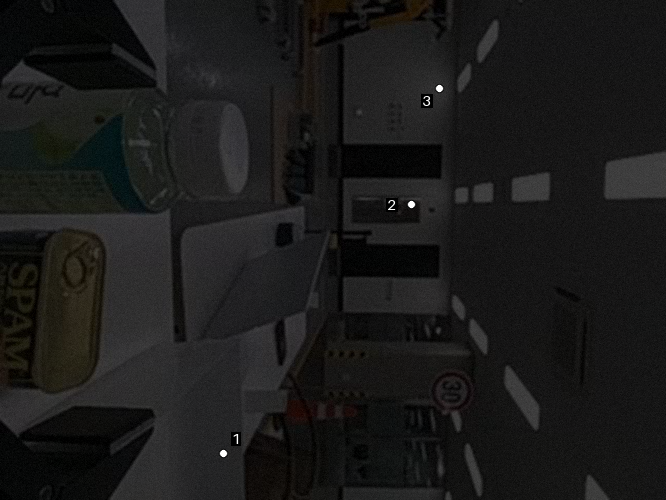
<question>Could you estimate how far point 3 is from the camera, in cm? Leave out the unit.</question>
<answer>776</answer>
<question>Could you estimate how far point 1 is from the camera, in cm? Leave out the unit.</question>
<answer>57</answer>
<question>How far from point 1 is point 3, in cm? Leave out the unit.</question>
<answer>808</answer>
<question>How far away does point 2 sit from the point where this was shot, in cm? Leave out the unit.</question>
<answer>778</answer>
